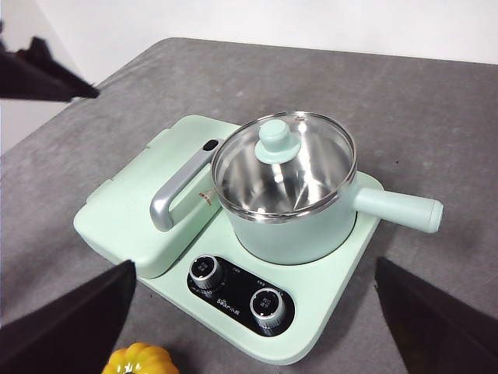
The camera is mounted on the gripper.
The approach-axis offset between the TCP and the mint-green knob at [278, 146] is 238mm.
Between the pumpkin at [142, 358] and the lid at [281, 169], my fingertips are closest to the lid.
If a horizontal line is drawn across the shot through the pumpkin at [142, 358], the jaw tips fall above it.
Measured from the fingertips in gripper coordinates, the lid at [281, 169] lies 26mm to the right, 41mm down and 234mm forward.
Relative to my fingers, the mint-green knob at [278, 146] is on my right.
